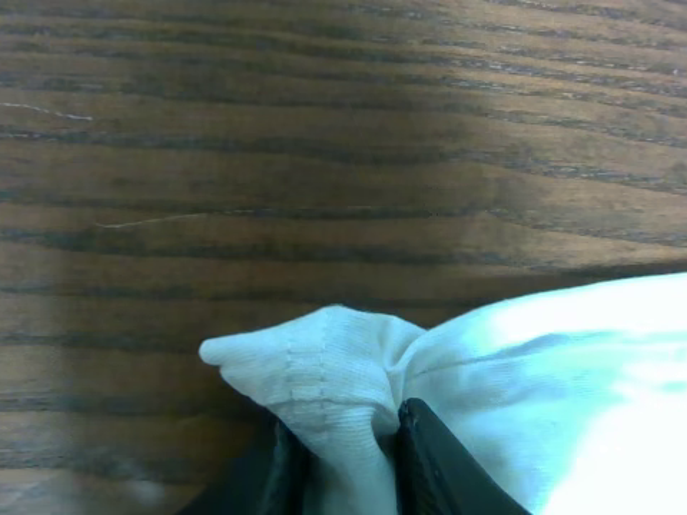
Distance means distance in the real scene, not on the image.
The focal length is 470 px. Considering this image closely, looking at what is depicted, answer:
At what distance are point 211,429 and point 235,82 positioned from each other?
0.235 ft

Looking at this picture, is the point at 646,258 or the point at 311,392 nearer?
the point at 311,392

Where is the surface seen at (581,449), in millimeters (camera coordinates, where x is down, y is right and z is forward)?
(42, 52, 100)

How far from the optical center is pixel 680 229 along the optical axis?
0.11m

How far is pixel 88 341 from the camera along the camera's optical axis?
92 millimetres

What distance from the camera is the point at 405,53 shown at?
0.329 feet

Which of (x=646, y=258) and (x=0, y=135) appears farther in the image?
(x=646, y=258)

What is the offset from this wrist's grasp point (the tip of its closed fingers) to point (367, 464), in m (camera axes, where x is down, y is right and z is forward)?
(0.002, 0.003, -0.014)

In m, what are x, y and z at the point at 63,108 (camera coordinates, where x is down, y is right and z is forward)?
(-0.029, -0.055, 0.091)

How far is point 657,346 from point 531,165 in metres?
0.05

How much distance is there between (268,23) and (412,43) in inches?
1.22

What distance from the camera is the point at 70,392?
0.301ft

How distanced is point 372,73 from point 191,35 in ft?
0.12

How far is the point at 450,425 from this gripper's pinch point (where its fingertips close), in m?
0.02

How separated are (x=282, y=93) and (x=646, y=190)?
3.47 inches

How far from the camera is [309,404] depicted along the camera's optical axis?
3.26 inches

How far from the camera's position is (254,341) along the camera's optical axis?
0.09 m

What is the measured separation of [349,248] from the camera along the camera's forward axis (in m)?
0.10

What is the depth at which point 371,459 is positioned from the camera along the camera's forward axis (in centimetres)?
8.1

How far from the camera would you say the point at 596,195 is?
10.8 centimetres

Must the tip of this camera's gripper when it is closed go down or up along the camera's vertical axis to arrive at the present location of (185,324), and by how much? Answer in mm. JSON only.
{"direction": "up", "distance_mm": 20}

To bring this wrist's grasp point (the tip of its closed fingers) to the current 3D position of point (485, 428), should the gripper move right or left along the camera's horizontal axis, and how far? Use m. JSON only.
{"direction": "right", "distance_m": 0.029}

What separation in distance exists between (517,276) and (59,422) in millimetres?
101

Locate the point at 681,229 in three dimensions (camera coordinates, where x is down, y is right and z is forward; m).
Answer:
(-0.007, 0.083, 0.111)
